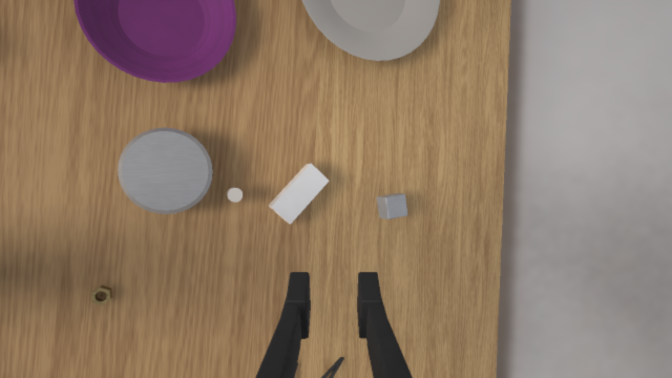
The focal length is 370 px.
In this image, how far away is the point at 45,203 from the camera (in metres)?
0.356

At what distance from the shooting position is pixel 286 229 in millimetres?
432

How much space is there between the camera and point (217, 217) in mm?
407

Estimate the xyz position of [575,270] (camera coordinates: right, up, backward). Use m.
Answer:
(0.323, -0.109, -0.496)

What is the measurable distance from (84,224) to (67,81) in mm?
141

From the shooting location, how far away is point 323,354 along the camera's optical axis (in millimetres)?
449

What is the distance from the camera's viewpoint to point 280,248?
430 millimetres

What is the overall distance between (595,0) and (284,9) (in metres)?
0.407

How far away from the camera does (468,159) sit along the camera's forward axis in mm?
513

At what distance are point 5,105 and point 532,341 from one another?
71.3cm

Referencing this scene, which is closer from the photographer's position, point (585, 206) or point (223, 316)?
point (223, 316)

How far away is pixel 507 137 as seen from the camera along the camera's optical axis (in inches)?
24.39

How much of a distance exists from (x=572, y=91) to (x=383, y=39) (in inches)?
10.93

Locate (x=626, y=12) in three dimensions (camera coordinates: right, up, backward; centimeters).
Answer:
(35.2, 21.4, -44.7)

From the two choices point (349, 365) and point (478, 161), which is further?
point (478, 161)

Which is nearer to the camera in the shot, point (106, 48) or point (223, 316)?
point (106, 48)

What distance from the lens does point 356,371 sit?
1.520 feet
